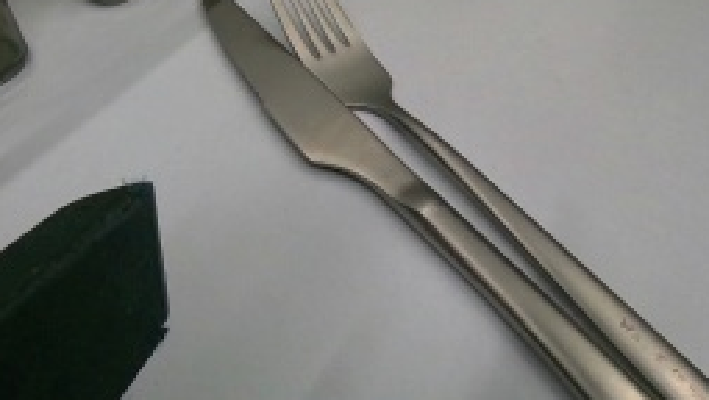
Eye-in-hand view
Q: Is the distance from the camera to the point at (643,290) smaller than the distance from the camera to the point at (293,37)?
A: Yes.
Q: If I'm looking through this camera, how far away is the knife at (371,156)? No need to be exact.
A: 176 mm.
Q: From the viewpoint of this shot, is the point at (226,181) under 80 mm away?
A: No.
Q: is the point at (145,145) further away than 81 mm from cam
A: Yes.
